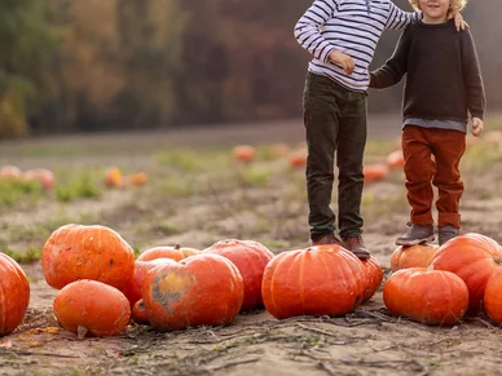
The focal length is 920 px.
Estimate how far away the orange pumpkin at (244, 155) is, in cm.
1503.1
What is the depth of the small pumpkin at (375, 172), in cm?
1127.3
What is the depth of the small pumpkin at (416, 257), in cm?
498.0
